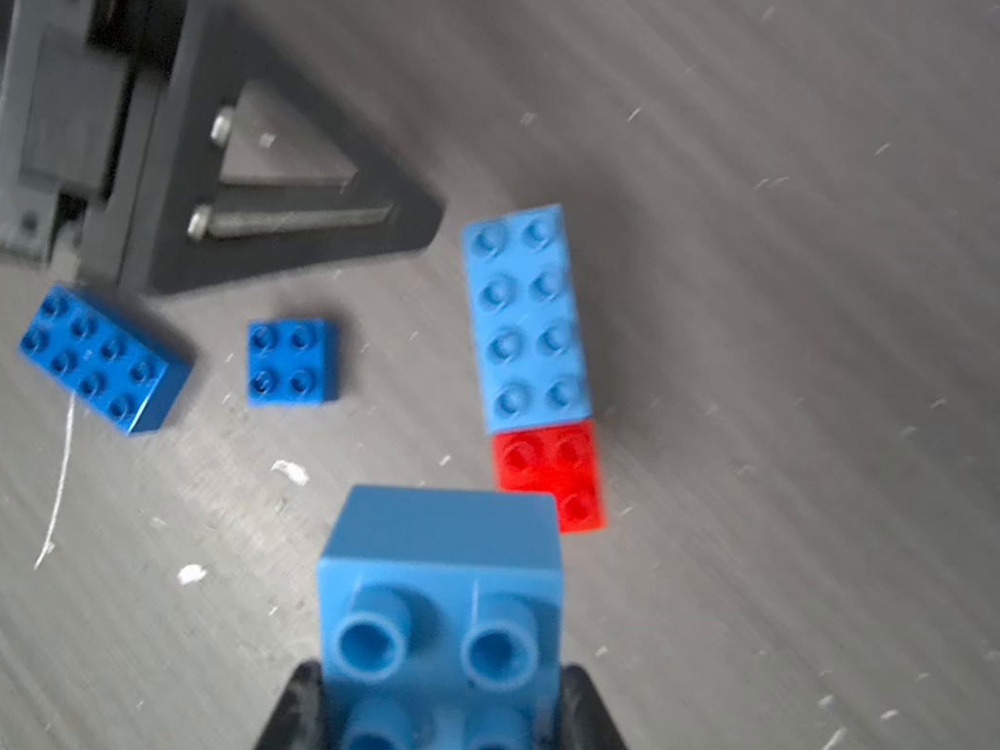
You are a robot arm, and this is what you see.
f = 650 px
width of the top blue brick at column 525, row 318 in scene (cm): 3.2
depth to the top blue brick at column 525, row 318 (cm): 19.9
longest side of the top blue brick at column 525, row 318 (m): 0.062
